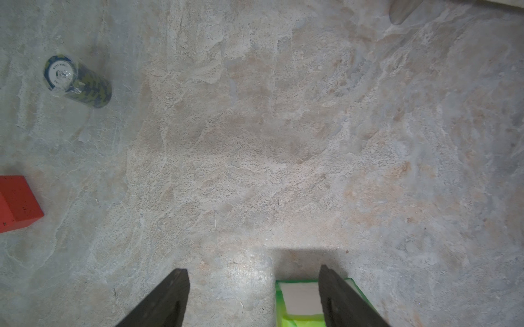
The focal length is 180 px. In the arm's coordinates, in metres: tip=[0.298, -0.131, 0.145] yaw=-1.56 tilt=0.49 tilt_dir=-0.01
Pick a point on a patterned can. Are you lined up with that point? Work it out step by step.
Patterned can: pixel (71, 81)
Where the gripper would land: (254, 215)
Gap right in the image: about -0.187 m
Gap up in the image: about 0.140 m
Image right, in the arm's axes = (cos(yaw), sin(yaw)) = (cos(-1.56), sin(-1.56)) = (0.011, -1.000)
Image up, in the arm's axes = (-sin(yaw), cos(yaw)) = (1.000, 0.011)
Move = gap right * image right + gap up * image up = -0.187 * (0.011, -1.000) + 0.140 * (1.000, 0.011) = (0.138, 0.189) m
Target = tip + move = (0.298, -0.131) + (0.138, 0.189) = (0.436, 0.058) m
Length of the move = sqrt(0.138^2 + 0.189^2) = 0.234 m
Lined up (within 0.02 m)? 0.234 >= 0.02, so no
